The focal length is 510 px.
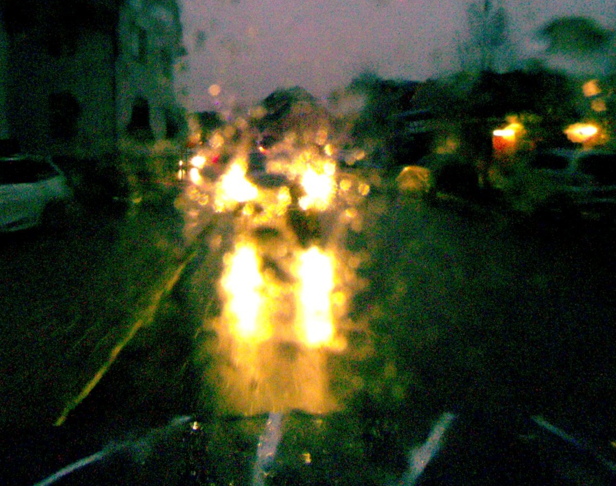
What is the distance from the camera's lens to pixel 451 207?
1542 centimetres

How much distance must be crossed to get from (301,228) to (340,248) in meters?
2.12

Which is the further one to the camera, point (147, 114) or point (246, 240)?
point (147, 114)

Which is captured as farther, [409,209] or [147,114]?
[147,114]

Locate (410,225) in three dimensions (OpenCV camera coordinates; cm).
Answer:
(233, -43, 1195)

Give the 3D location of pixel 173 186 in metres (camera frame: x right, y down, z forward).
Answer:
(-6.14, -2.56, 22.88)

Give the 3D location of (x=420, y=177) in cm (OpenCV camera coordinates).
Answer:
(412, -243, 1884)

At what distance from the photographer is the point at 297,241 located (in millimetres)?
10582

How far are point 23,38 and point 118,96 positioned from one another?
3.86 meters

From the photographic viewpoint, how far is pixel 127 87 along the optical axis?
16.7 m

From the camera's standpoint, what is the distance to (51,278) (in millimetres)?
6725

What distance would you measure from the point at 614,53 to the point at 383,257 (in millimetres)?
32613

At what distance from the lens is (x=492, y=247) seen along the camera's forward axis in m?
9.54

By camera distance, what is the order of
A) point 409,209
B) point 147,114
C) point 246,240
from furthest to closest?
point 147,114 → point 409,209 → point 246,240

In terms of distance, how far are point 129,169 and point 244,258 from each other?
10.6 m

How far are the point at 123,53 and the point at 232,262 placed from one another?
11644mm

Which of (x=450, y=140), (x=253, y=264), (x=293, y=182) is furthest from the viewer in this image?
(x=450, y=140)

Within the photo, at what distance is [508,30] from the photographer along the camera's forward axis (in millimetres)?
14923

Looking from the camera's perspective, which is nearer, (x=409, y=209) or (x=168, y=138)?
(x=409, y=209)

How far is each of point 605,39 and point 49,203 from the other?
35643mm

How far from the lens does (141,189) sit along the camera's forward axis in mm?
18607

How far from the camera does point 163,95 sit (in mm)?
21052

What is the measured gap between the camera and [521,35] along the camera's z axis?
14.3 meters
